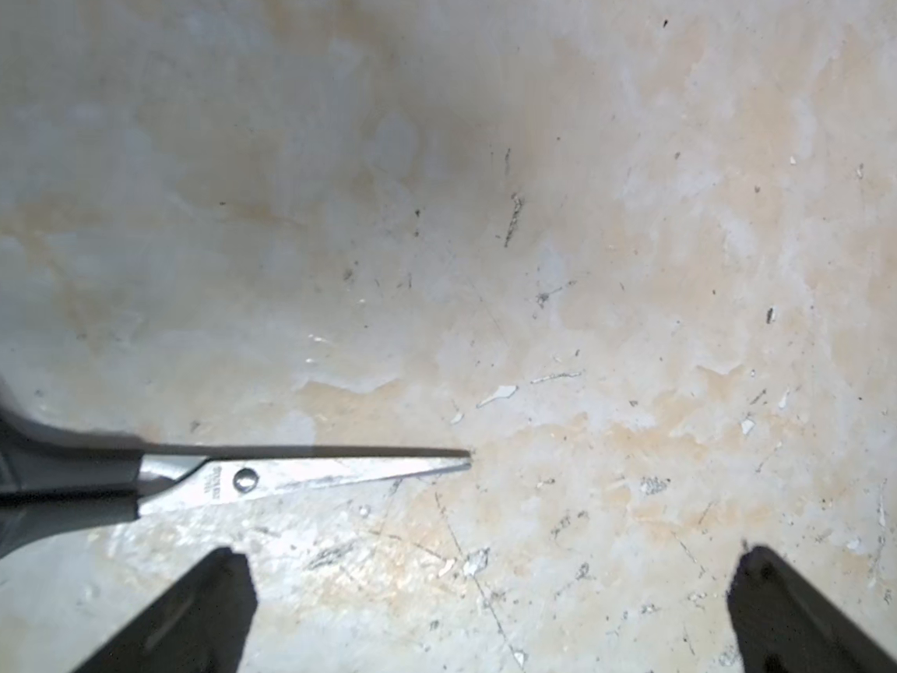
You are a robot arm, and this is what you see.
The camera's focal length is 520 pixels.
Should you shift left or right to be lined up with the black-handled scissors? Left
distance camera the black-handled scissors 12.1 cm
